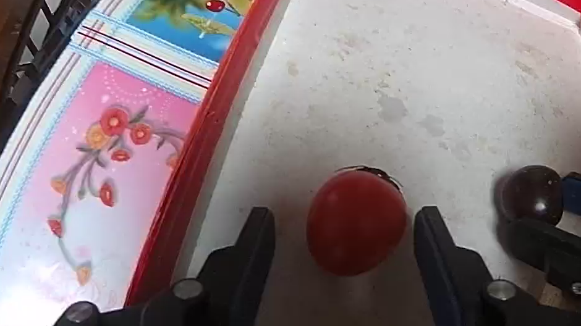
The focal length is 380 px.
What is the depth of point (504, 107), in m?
0.172
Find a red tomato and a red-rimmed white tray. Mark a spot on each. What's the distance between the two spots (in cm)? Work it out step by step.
Red tomato: at (356, 218), depth ≈ 10.5 cm
Red-rimmed white tray: at (404, 45), depth ≈ 17.9 cm
Offset in the image plane ≈ 6.8 cm
Depth offset = 17.9 - 10.5 = 7.4 cm
Distance = sqrt(offset in the image plane^2 + depth offset^2) = sqrt(6.8^2 + 7.4^2) = 10.0 cm
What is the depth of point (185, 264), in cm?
11.1
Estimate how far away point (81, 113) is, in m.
0.125
